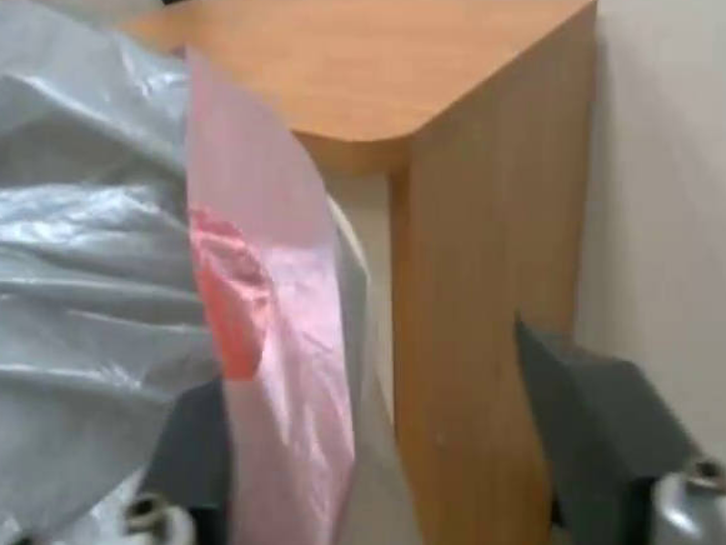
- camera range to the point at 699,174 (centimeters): 51.9
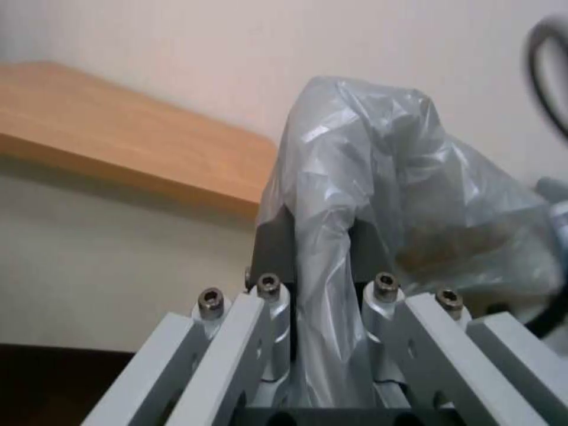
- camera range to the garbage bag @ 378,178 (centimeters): 13.2
